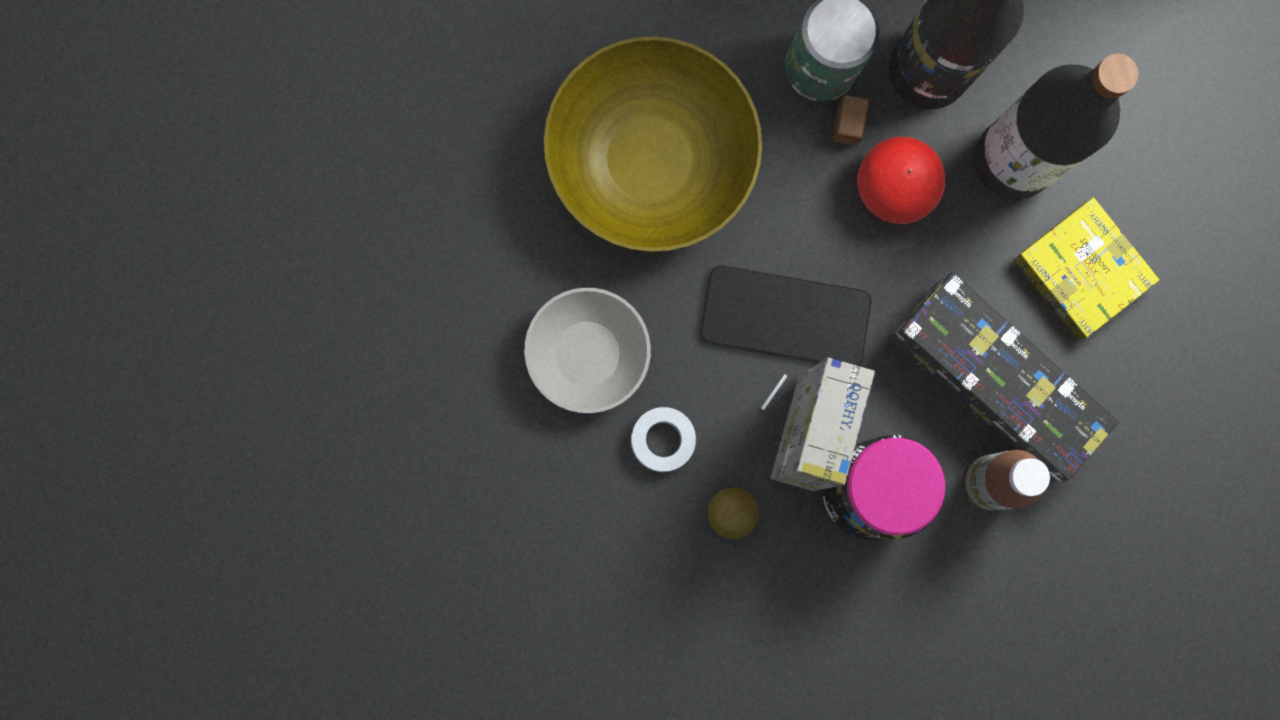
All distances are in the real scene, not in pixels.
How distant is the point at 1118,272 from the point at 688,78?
1.383 ft

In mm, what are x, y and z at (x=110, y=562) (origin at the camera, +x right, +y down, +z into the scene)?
(-461, 176, 1568)

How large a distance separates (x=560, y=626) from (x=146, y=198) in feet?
1.735

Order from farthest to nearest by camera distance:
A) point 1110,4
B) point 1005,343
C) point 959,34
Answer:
point 1110,4
point 1005,343
point 959,34

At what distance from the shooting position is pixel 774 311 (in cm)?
161.0

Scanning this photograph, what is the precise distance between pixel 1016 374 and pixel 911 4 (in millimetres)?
362

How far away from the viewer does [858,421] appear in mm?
1436

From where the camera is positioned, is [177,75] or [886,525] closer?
[886,525]

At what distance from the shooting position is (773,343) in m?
1.607

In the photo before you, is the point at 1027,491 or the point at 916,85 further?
the point at 916,85

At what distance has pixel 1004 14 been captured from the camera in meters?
1.422

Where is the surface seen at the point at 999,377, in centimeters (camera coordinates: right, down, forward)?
(31.0, 1.5, 155.3)

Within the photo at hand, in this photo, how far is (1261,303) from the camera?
164.1 centimetres

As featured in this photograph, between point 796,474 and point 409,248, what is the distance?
411 mm

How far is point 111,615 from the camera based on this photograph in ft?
5.129

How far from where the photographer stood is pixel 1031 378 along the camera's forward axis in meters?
1.554

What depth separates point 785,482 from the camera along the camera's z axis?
5.233 ft
